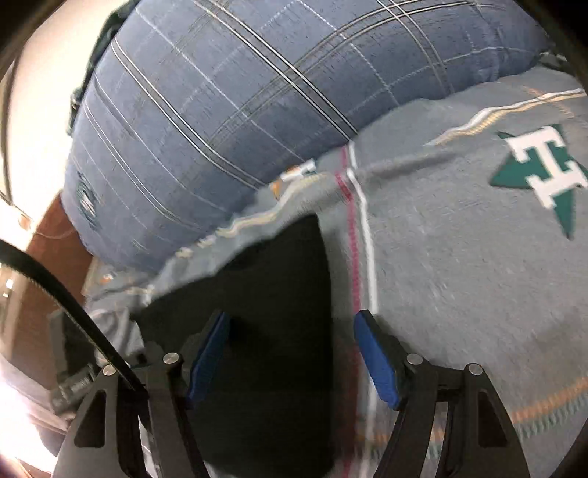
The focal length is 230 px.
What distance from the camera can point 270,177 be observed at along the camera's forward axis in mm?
308

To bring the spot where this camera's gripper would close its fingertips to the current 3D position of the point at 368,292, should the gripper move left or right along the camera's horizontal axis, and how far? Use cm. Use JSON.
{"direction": "right", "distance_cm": 4.2}

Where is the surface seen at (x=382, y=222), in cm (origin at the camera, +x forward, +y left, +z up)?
(13.3, -5.8, 1.9)

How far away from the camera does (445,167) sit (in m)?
0.115

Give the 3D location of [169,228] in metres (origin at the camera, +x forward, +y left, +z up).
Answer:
(0.395, 0.234, 0.047)

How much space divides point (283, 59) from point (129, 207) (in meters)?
0.395

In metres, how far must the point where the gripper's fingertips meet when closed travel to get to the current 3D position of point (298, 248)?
0.040

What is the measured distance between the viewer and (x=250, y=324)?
0.119 m

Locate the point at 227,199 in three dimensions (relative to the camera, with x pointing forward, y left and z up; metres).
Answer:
(0.343, 0.099, 0.084)

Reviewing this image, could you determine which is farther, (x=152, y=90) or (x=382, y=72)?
(x=152, y=90)

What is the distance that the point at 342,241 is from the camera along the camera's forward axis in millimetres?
148

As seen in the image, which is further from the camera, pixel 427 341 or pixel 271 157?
pixel 271 157

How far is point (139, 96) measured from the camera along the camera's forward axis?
22.9 centimetres

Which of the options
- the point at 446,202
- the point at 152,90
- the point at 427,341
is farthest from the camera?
the point at 152,90

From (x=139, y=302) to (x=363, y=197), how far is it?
57.4 centimetres

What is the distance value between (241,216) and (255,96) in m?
0.161

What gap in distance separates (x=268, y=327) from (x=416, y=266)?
0.279ft

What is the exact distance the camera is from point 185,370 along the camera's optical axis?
0.225 feet

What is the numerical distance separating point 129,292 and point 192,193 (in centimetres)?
35.9

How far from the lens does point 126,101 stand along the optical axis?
0.235 meters

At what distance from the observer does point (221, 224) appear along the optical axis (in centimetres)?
37.0

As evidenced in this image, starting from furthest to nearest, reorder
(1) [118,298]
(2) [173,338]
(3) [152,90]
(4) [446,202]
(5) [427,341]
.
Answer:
1. (1) [118,298]
2. (3) [152,90]
3. (2) [173,338]
4. (4) [446,202]
5. (5) [427,341]

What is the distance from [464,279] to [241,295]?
0.123m

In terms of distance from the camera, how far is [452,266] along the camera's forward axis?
0.303ft

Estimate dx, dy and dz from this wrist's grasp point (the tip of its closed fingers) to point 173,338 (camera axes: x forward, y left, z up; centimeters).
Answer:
(1.6, 8.9, -2.8)

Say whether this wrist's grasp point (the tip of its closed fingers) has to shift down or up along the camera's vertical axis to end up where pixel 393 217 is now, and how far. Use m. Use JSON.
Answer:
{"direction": "up", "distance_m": 0.058}

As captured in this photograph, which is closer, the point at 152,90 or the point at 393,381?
the point at 393,381
